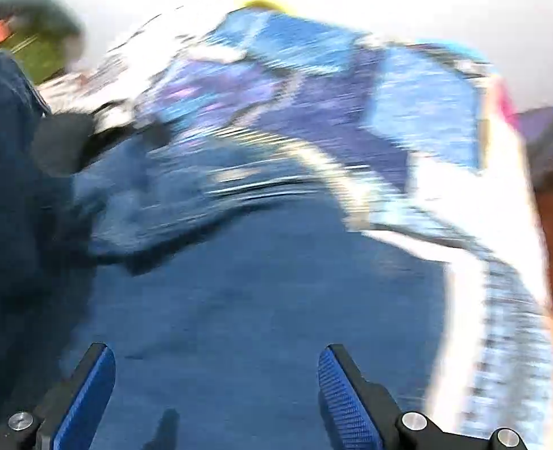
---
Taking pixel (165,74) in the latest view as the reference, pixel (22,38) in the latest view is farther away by 59.4 centimeters.
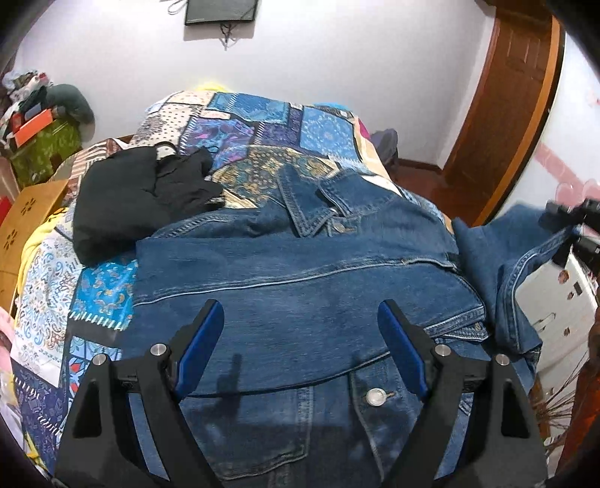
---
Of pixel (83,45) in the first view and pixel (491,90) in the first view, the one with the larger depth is pixel (83,45) in the first view.
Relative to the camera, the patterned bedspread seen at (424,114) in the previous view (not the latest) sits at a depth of 49.7 centimeters.
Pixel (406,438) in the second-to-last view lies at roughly 6.7 centimeters from the camera.
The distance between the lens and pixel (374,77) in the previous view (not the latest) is 50.8 centimeters.
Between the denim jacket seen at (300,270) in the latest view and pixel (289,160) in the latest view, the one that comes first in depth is the denim jacket seen at (300,270) in the latest view.
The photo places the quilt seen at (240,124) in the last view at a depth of 54.9 centimeters.
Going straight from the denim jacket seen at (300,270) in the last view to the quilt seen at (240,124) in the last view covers 49.7 centimeters.
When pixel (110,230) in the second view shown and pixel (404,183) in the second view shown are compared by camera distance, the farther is pixel (404,183) in the second view shown.
